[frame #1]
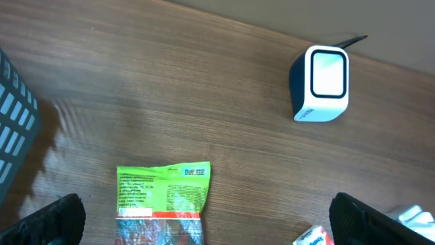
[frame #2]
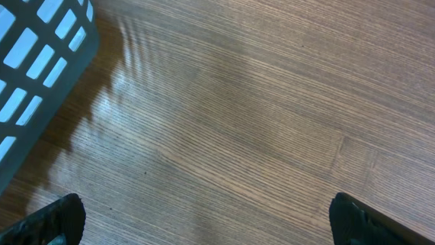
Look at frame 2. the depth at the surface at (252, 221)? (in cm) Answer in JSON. {"answer_cm": 23.4}
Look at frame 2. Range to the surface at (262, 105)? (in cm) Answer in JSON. {"answer_cm": 25.8}
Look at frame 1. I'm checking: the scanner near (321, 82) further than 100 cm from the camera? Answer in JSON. {"answer": false}
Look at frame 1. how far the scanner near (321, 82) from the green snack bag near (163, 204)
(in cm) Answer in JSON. {"answer_cm": 32.9}
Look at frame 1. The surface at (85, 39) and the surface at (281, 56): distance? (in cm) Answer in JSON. {"answer_cm": 38.8}
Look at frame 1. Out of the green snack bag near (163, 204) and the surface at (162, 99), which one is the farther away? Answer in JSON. {"answer": "surface at (162, 99)"}
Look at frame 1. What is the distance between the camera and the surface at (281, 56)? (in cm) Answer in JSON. {"answer_cm": 52.8}
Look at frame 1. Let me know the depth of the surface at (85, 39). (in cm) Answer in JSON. {"answer_cm": 44.1}
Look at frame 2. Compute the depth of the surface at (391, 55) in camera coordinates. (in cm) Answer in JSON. {"answer_cm": 27.9}
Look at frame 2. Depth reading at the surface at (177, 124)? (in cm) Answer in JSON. {"answer_cm": 24.8}
